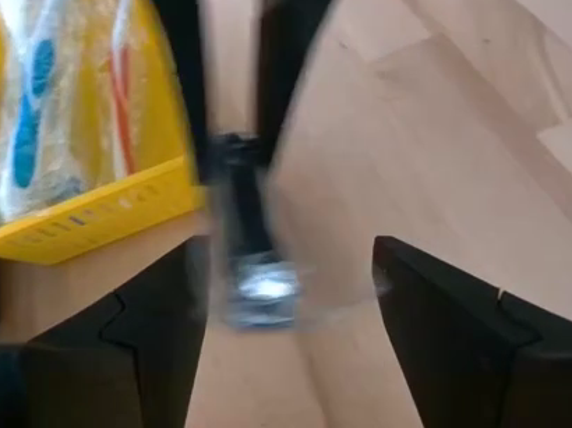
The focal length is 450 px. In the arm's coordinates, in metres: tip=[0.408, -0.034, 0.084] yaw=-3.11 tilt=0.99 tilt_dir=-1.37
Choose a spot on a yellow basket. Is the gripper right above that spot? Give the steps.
Yellow basket: at (69, 227)
Where the gripper would land: (333, 354)
Error right in the picture ≈ -0.102 m
Error up in the picture ≈ 0.046 m
Picture right, in the arm's axes = (cos(yaw), sin(yaw)) = (cos(-3.11), sin(-3.11)) = (-1.000, -0.032)
Picture up, in the arm's axes = (-sin(yaw), cos(yaw)) = (0.032, -1.000)
Move = error right × picture right + error up × picture up = -0.102 × (-1.000, -0.032) + 0.046 × (0.032, -1.000) = (0.103, -0.043) m
Goal = tip + move = (0.408, -0.034) + (0.103, -0.043) = (0.511, -0.077) m
Distance to move = √(0.103² + (-0.043)²) = 0.112 m
Lined up (within 0.02 m)? 0.112 ≥ 0.02, so no
